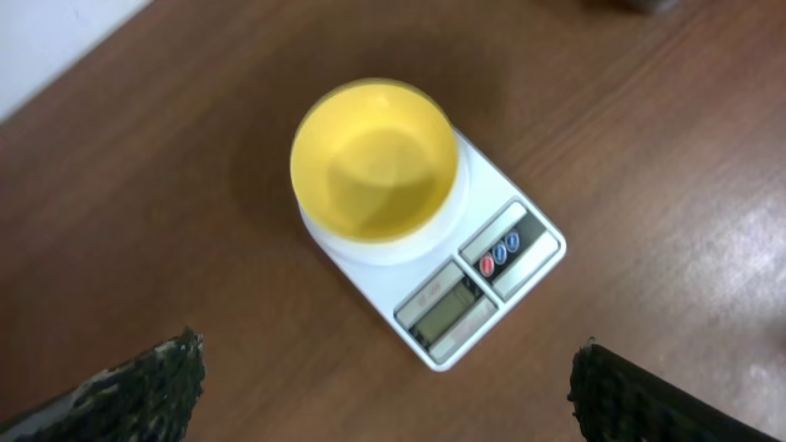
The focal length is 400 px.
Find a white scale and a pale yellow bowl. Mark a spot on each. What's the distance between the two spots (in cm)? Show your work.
White scale: at (443, 280), depth ≈ 32.4 cm
Pale yellow bowl: at (375, 151), depth ≈ 32.7 cm
Difference in the image plane ≈ 11.9 cm
Depth difference = 32.7 − 32.4 = 0.3 cm
Distance = √(difference in the image plane² + depth difference²) = √(11.9² + 0.3²) = 11.9 cm
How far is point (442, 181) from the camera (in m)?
0.295
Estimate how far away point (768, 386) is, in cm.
31.2
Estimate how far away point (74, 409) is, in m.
0.060
